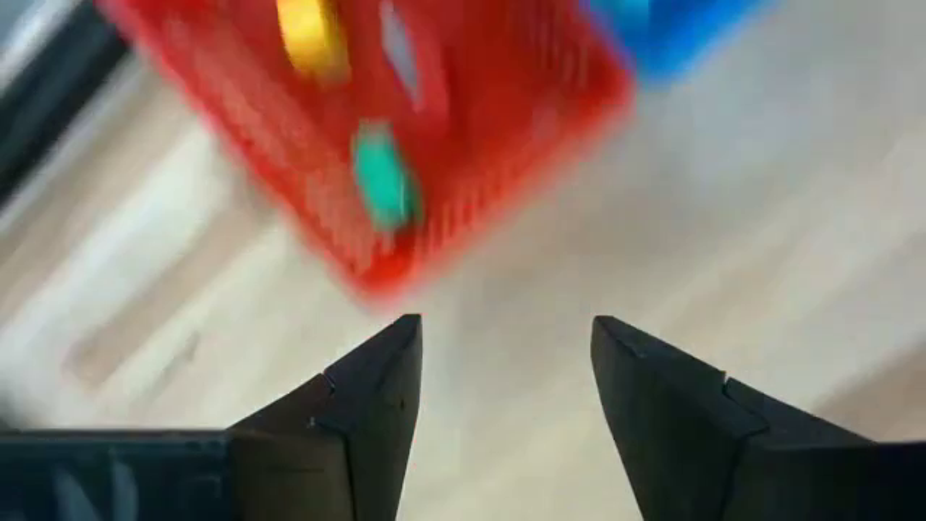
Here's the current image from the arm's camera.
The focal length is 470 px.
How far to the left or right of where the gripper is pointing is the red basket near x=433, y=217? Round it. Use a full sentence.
Lining my fingers up with the red basket near x=433, y=217 takes a sideways move of 1 in left.

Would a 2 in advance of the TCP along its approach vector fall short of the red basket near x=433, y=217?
Yes.

